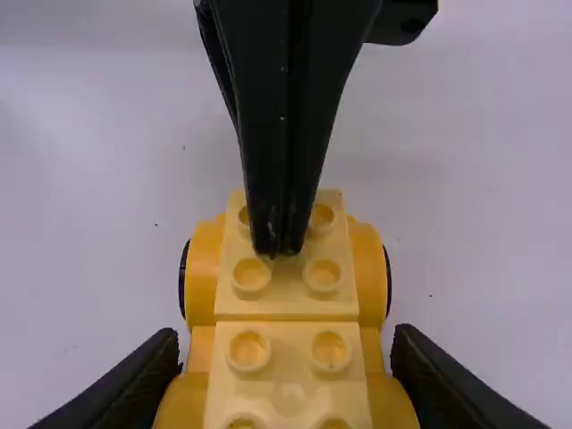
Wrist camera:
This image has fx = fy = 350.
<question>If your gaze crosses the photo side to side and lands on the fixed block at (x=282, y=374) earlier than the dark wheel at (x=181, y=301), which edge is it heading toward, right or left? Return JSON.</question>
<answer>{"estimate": "left"}</answer>
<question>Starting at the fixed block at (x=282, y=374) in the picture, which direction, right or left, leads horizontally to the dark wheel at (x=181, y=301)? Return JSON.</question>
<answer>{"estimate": "left"}</answer>
